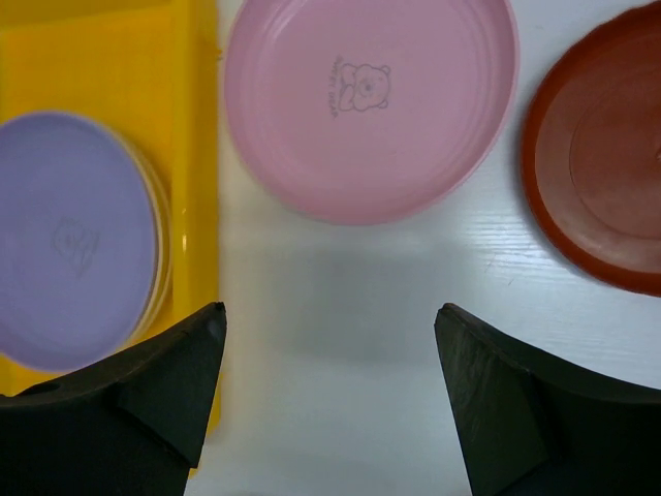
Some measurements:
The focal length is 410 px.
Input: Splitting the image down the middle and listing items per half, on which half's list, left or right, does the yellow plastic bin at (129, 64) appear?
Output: left
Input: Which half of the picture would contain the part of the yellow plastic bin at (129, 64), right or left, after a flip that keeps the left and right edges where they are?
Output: left
